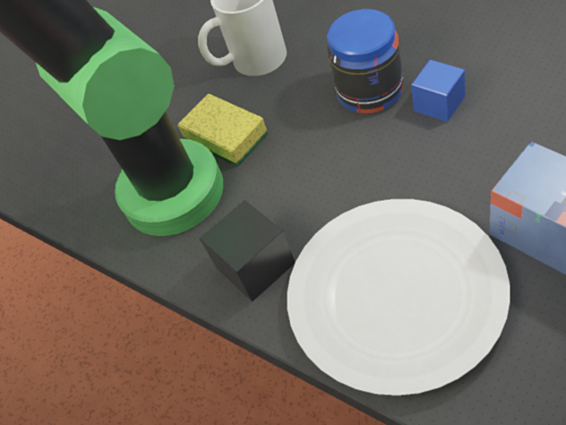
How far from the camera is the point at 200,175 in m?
0.773

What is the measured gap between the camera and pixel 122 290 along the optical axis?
1.831m

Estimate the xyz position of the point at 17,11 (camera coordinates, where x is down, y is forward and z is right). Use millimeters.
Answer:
(-156, 541, -206)

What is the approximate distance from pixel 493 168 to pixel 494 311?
0.181 meters

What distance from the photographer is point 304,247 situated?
0.709 metres

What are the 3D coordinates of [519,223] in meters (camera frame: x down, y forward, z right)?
(0.011, 0.634, 0.222)

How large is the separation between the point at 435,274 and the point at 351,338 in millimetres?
105

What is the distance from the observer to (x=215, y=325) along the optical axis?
69.8cm

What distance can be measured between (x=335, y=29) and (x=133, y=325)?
118.6cm

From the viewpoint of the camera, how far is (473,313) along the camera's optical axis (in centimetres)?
63.1

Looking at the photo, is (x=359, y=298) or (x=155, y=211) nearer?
(x=359, y=298)

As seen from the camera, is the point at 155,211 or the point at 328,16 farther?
the point at 328,16

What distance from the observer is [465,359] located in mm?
603

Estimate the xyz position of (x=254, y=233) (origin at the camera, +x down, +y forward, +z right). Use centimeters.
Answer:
(2.1, 67.7, -2.8)

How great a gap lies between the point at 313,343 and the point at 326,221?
0.491 feet

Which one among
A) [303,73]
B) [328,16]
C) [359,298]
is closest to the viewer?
[359,298]

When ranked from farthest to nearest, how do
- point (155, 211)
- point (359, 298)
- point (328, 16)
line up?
1. point (328, 16)
2. point (155, 211)
3. point (359, 298)

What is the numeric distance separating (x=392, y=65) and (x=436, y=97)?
6.1 centimetres

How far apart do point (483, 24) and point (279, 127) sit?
0.968 feet

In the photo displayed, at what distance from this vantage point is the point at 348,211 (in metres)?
0.724

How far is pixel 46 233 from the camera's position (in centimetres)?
82.1

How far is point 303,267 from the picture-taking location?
697 millimetres
